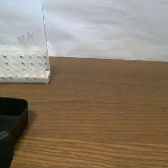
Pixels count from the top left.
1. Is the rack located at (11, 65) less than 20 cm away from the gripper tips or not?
No
